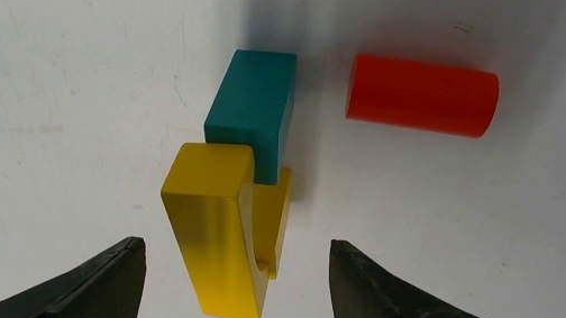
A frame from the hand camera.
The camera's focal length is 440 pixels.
For the red cylinder seen at (395, 91) and the yellow block seen at (208, 189), the object farther from the fingertips of the gripper is the red cylinder.
In this photo, the way the red cylinder seen at (395, 91) must go, left or right, to reach the teal cube seen at (250, 114) is left.
Vertical direction of the yellow block seen at (208, 189) from the teal cube seen at (250, 114) in the frame: down
